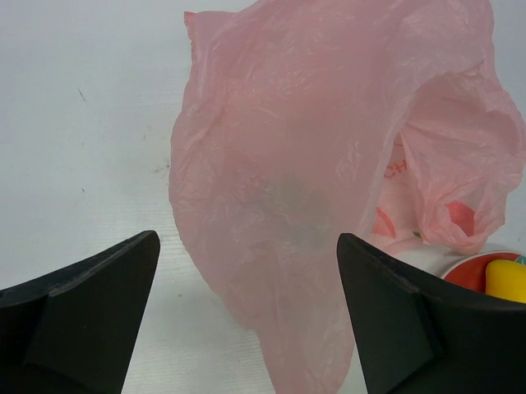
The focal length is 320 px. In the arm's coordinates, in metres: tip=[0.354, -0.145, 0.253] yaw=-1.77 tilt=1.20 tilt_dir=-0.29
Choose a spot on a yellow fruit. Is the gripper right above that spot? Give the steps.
Yellow fruit: pixel (505, 274)
Spot straight below the gripper: (210, 275)
Gap right in the picture ≈ 0.283 m
Gap up in the picture ≈ 0.000 m
Picture right, in the arm's axes = (cos(yaw), sin(yaw)) = (cos(-1.77), sin(-1.77)) = (-0.198, -0.980)
Picture up, in the arm's axes = (-sin(yaw), cos(yaw)) = (0.980, -0.198)
Move = gap right · picture right + gap up · picture up = 0.283 · (-0.198, -0.980) + 0.000 · (0.980, -0.198) = (-0.056, -0.277) m
Goal = tip + move = (0.354, -0.145) + (-0.056, -0.277) = (0.298, -0.422) m
Length of the move = √((-0.056)² + (-0.277)²) = 0.283 m
Lined up (within 0.02 m)? 0.283 ≥ 0.02, so no
